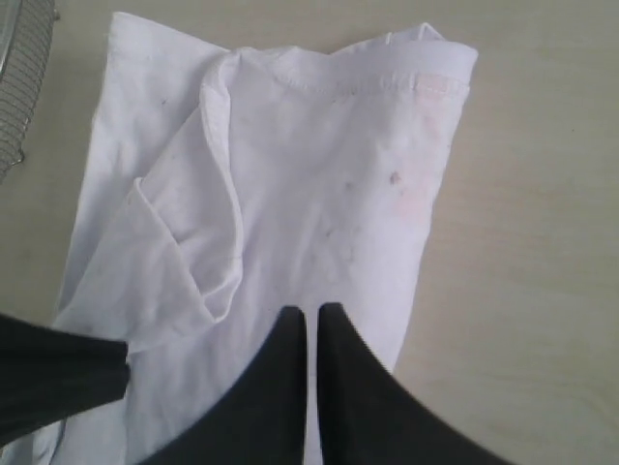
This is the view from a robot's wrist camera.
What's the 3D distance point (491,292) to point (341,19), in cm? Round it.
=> Straight line: 18 centimetres.
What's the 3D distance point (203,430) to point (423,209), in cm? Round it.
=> Straight line: 18 centimetres.
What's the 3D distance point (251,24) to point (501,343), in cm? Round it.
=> Straight line: 25 centimetres.
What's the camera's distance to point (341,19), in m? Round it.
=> Point (341,19) sits about 0.29 metres away.
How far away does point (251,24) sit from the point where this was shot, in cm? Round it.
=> About 32 centimetres.
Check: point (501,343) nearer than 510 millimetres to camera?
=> yes
